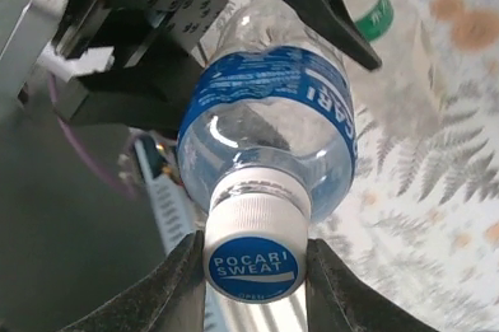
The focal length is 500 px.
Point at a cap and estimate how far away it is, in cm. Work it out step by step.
Position in the image: (257, 211)
Endpoints: (205, 230), (307, 240)
Span in the image = sqrt((307 - 205)^2 + (240 - 230)^2) = 102 px
Actual span ≈ 2.8 cm
Distance = focal length * actual span / span in the image = 500 * 2.8 / 102 = 13.7 cm
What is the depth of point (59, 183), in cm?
69.3
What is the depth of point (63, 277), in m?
0.631
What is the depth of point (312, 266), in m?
0.127
